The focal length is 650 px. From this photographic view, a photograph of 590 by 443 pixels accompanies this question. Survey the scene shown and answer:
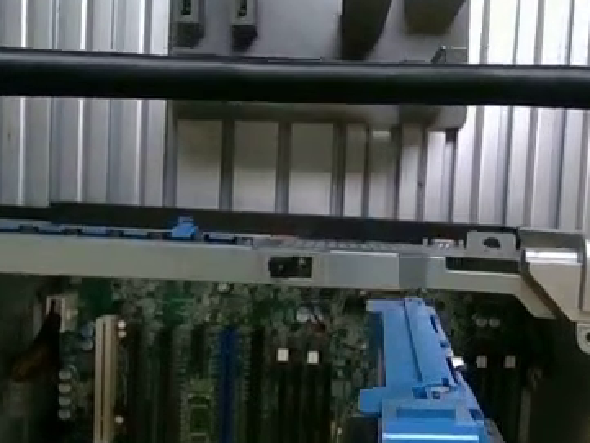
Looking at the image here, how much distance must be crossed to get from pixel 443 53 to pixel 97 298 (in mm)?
295

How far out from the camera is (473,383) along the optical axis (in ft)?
1.442

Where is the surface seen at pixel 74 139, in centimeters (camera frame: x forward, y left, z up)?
(47.2, 15.2, 5.6)

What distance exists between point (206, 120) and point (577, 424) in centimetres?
31.4

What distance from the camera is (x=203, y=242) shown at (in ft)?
0.999

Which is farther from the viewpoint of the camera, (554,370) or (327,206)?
(327,206)

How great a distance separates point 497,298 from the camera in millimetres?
441

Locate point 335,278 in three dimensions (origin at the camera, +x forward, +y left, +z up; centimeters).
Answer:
(29.6, -1.9, -2.6)

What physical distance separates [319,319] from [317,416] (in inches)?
2.69

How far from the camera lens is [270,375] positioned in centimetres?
44.9

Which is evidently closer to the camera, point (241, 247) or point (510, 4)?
point (241, 247)

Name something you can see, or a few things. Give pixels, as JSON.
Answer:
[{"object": "black cable", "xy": [375, 82]}]

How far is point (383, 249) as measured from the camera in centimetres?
33.2

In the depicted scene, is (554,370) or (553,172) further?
(553,172)

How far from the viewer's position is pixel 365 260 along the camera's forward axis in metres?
0.296

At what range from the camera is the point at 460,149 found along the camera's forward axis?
18.15 inches

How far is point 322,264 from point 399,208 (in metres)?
0.180

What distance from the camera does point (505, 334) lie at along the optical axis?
0.440m
